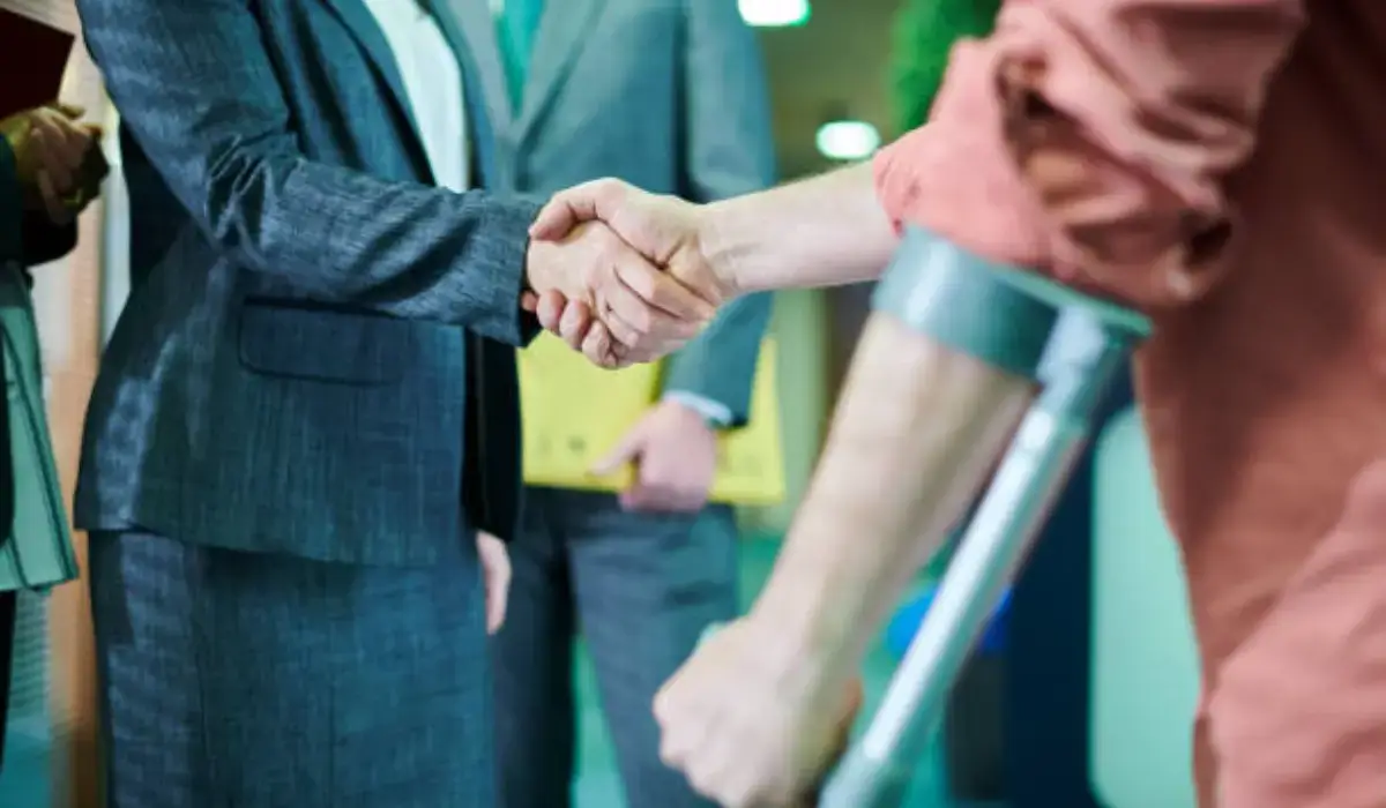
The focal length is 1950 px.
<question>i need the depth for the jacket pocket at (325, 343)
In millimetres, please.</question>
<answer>Maybe 1591 millimetres.</answer>
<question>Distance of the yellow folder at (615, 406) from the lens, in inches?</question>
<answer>I'd estimate 78.8 inches.</answer>
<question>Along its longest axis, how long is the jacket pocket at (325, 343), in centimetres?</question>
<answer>I make the jacket pocket at (325, 343) about 14.2 centimetres.</answer>
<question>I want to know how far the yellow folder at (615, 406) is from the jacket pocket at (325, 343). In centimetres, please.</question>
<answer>Just about 46.8 centimetres.</answer>
